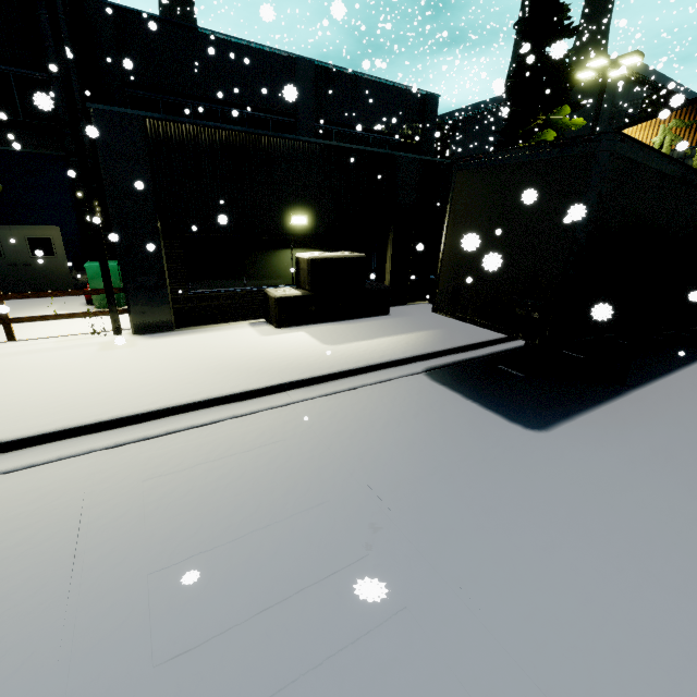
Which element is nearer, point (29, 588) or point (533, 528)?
point (29, 588)

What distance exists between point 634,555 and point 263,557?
146 inches

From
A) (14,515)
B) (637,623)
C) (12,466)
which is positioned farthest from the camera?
(12,466)

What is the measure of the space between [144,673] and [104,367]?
5.92 m

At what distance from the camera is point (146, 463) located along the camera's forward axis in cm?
463

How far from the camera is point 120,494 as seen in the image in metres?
4.10

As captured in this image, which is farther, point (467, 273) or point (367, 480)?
point (467, 273)

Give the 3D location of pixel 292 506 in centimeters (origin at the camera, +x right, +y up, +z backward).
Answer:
(-64, -182, -399)

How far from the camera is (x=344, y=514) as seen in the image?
12.8 ft

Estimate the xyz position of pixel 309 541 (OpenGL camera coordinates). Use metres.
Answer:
(-0.40, -1.98, -3.57)

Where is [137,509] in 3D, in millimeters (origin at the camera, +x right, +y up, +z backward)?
(-2366, -1803, -3912)

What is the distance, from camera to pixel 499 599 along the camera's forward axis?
3.07 metres

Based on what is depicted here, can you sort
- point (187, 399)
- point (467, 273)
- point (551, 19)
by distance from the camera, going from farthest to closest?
point (551, 19), point (467, 273), point (187, 399)

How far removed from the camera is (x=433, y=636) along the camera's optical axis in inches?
109

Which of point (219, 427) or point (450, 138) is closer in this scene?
point (219, 427)

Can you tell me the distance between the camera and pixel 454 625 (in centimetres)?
285

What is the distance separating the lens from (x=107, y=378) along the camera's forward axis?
6465 mm

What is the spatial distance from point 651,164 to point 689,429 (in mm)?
4298

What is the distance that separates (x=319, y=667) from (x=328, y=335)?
7.25 metres

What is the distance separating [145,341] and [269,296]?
129 inches

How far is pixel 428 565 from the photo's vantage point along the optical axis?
335cm

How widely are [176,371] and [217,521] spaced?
3.86m

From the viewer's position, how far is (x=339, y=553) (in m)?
3.45
